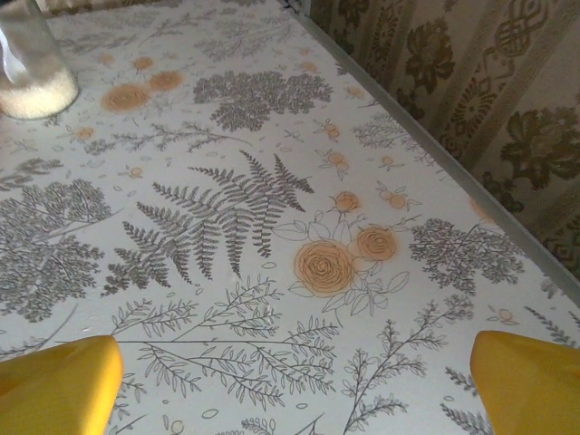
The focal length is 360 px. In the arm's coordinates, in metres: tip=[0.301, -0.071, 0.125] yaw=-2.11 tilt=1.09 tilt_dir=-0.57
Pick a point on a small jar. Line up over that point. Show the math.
Small jar: at (39, 88)
Spot straight below the gripper: (287, 415)
Offset right in the picture ≈ -0.198 m
Offset up in the picture ≈ 0.229 m
Picture right, in the arm's axes = (cos(yaw), sin(yaw)) = (cos(-2.11), sin(-2.11)) = (-0.513, -0.858)
Picture up, in the arm's axes = (-sin(yaw), cos(yaw)) = (0.858, -0.513)
Move = offset right × picture right + offset up × picture up = -0.198 × (-0.513, -0.858) + 0.229 × (0.858, -0.513) = (0.298, 0.052) m
Target = tip + move = (0.301, -0.071) + (0.298, 0.052) = (0.599, -0.019) m
Length of the move = √(0.298² + 0.052²) = 0.303 m
Lined up to begin with (within 0.02 m)? 0.303 ≥ 0.02, so no
